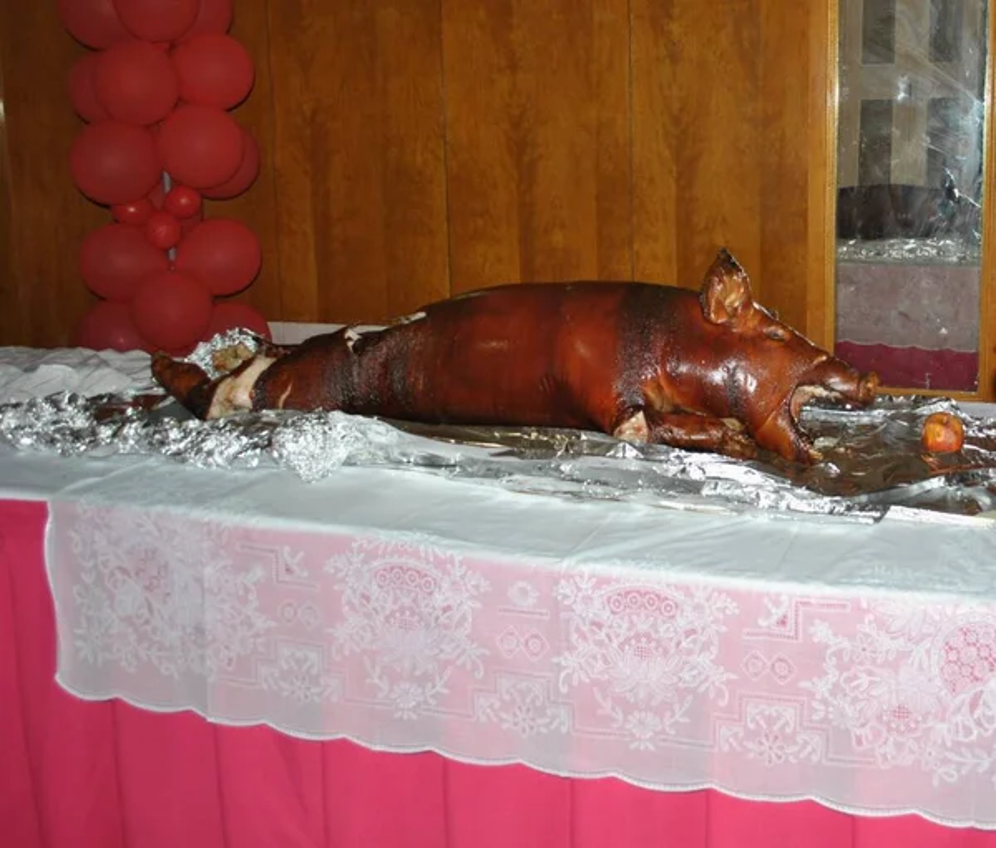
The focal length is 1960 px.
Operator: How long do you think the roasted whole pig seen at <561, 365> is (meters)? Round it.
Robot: 1.1
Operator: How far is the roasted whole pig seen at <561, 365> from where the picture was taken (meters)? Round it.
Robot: 2.9
